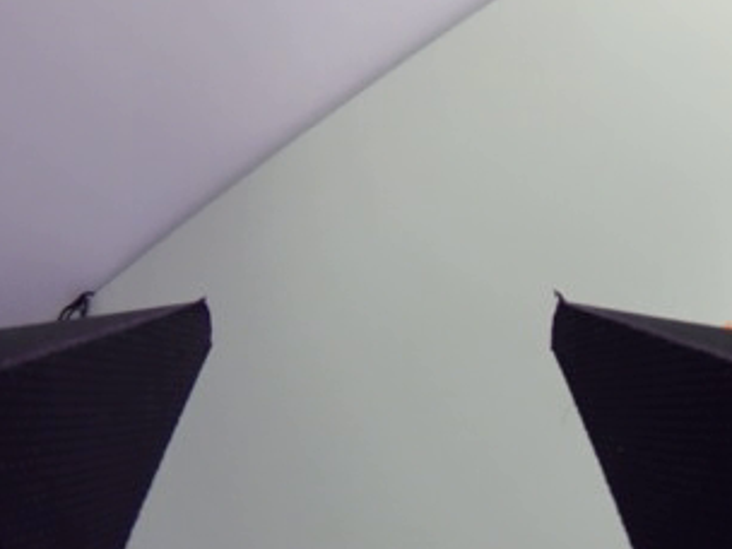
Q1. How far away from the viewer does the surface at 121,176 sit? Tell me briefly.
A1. Roughly 73.0 cm.

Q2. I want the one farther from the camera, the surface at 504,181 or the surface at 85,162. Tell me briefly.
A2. It would be the surface at 85,162.

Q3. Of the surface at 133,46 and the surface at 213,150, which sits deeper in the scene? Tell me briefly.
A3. That would be the surface at 213,150.

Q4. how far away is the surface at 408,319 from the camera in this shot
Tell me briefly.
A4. Its depth is about 46.0 cm.

